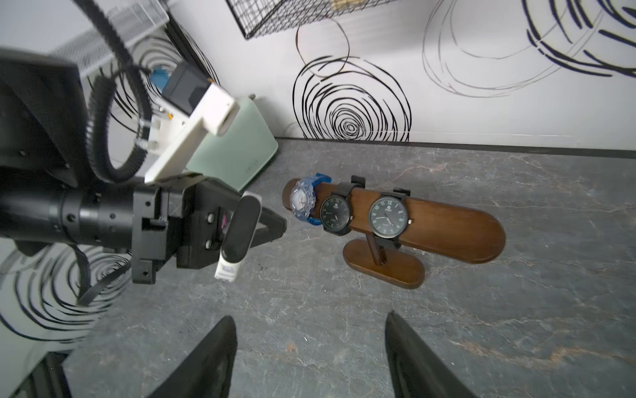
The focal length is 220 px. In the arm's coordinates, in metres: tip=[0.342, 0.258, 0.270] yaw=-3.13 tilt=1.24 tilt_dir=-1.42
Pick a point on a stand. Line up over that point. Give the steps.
Stand: at (447, 224)
Spot straight below the gripper: (395, 386)
Error right in the picture: about 0.091 m
Error up in the picture: about 0.097 m
Picture right, in the arm's axes = (cos(yaw), sin(yaw)) = (cos(-3.13), sin(-3.13)) = (-1.000, -0.012)
Picture up, in the arm's axes = (-sin(yaw), cos(yaw)) = (0.012, -1.000)
Move = error right * picture right + error up * picture up = 0.091 * (-1.000, -0.012) + 0.097 * (0.012, -1.000) = (-0.090, -0.098) m
Goal = tip + move = (0.342, 0.258) + (-0.090, -0.098) = (0.252, 0.160) m
Length of the move = sqrt((-0.090)^2 + (-0.098)^2) = 0.133 m
Lined up already (within 0.02 m)? 0.133 >= 0.02, so no
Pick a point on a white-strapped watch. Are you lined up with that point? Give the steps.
White-strapped watch: at (240, 230)
Spot straight below the gripper: (395, 386)
Error right in the picture: about -0.057 m
Error up in the picture: about 0.064 m
Picture right, in the arm's axes = (cos(yaw), sin(yaw)) = (cos(-3.13), sin(-3.13)) = (-1.000, -0.012)
Picture up, in the arm's axes = (-sin(yaw), cos(yaw)) = (0.012, -1.000)
Move = error right * picture right + error up * picture up = -0.057 * (-1.000, -0.012) + 0.064 * (0.012, -1.000) = (0.058, -0.063) m
Goal = tip + move = (0.342, 0.258) + (0.058, -0.063) = (0.400, 0.195) m
Length of the move = sqrt(0.058^2 + (-0.063)^2) = 0.086 m
Lined up (within 0.02 m)? 0.086 >= 0.02, so no
